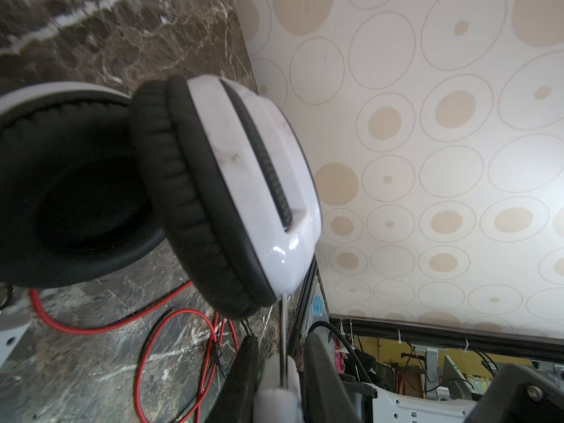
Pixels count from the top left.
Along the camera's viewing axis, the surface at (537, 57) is 34.9 centimeters out.
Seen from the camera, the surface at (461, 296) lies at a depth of 60.9 centimeters.
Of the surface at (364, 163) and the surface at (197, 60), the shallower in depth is the surface at (197, 60).
